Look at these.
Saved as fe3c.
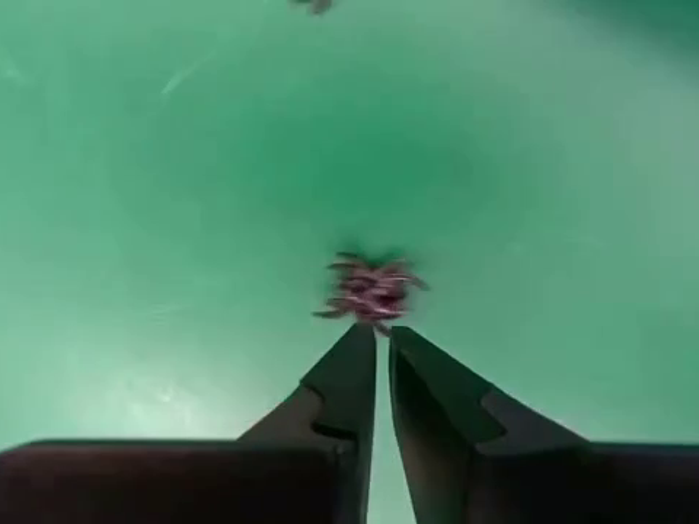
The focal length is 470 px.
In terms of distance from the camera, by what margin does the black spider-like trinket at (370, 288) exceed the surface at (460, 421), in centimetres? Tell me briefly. by 8.6cm
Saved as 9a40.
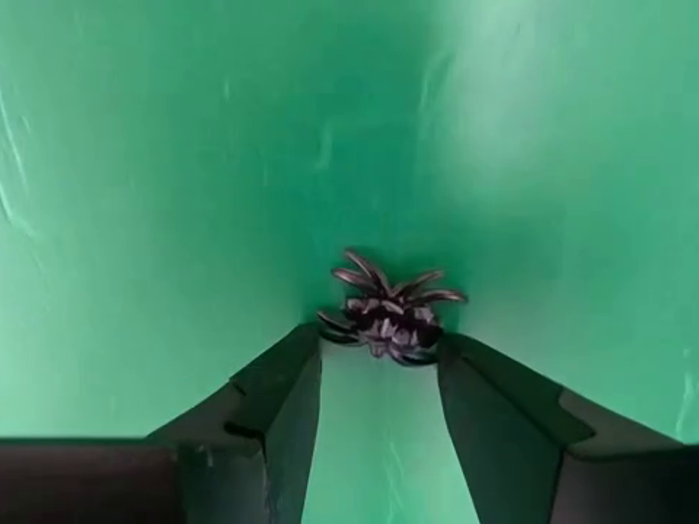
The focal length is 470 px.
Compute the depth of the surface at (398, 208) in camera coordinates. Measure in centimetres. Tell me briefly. The depth is 9.2cm.
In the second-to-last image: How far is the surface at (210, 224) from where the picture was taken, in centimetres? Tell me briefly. I'd say 14.3cm.
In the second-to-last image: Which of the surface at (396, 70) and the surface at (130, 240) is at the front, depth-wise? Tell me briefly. The surface at (396, 70), it seems.
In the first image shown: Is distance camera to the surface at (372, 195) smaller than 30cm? yes
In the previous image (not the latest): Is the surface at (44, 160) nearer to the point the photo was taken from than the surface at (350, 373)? no
